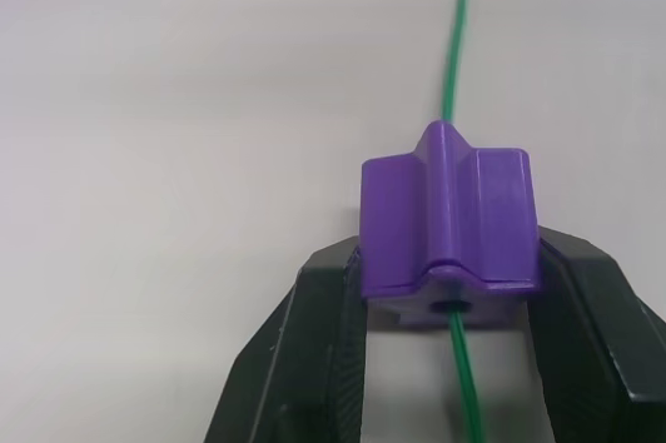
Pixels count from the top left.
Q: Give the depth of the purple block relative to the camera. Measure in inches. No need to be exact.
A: Around 3 inches.
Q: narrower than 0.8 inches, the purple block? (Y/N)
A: N.
